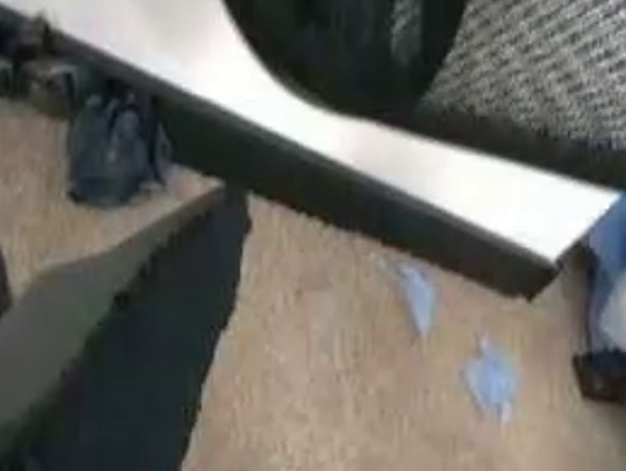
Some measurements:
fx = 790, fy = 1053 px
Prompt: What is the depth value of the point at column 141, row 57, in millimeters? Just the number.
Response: 545

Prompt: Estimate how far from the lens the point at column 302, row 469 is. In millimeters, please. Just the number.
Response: 563

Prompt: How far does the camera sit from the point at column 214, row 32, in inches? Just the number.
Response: 21.3

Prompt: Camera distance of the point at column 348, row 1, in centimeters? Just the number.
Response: 29.9

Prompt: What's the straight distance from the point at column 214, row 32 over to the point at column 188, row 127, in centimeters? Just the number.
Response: 6.4

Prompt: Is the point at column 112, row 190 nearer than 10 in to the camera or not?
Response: No.

